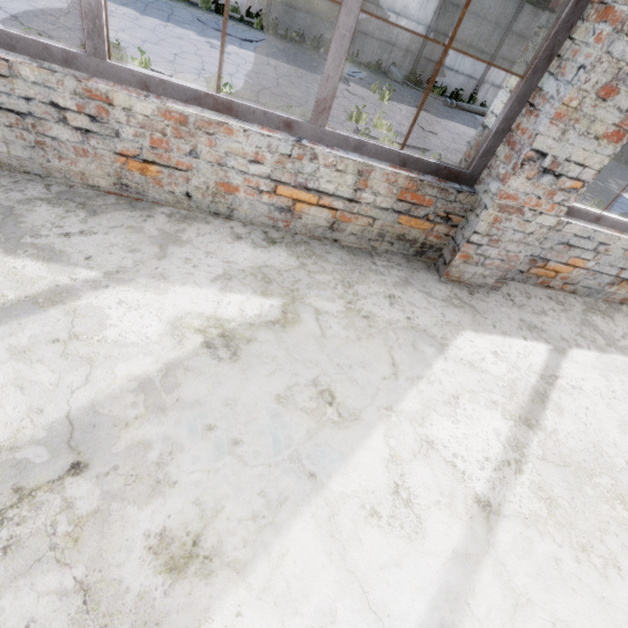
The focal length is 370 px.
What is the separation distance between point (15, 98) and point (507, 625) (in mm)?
3541

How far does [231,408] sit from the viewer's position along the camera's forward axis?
1.79 metres

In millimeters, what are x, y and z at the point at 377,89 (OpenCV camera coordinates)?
(2029, -7115, 11274)

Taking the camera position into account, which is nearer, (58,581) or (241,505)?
(58,581)

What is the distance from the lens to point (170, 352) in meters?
1.91

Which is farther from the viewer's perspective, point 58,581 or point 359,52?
point 359,52

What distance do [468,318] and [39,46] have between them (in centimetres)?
318

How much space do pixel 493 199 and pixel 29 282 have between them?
2851 mm

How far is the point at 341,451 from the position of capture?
180 cm

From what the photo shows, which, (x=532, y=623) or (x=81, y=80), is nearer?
(x=532, y=623)

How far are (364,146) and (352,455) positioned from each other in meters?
1.99

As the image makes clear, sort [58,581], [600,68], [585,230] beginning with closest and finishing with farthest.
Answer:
[58,581] → [600,68] → [585,230]

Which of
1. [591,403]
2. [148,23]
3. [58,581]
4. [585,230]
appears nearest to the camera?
[58,581]

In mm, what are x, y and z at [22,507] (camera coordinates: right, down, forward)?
(-988, 654, 1358)

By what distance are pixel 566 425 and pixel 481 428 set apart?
69 centimetres

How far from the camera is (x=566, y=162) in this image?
232 centimetres

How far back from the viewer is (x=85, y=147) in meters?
2.36

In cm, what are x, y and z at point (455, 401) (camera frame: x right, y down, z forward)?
(85, 52, 220)

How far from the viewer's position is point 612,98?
80.2 inches

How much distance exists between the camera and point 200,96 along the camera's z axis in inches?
88.9

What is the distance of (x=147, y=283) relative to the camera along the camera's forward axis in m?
2.16

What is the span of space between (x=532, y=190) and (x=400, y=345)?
4.73 feet

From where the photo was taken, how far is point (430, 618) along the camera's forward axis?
1449mm
